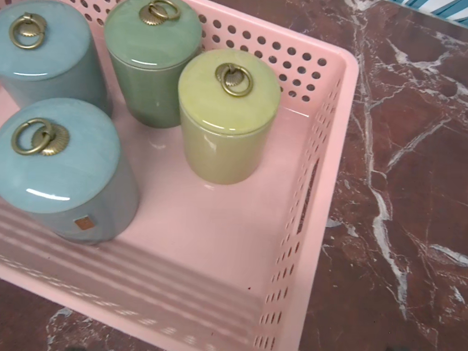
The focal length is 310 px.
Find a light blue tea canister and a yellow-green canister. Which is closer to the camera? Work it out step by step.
Light blue tea canister: pixel (59, 168), depth ≈ 19.1 cm
Yellow-green canister: pixel (230, 91), depth ≈ 22.3 cm
Compare the depths: 19.1 < 22.3
Closer to the camera: light blue tea canister
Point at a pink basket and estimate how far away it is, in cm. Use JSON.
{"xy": [200, 280], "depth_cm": 26.4}
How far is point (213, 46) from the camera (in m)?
0.313
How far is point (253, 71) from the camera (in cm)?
23.7
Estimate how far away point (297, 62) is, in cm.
29.4
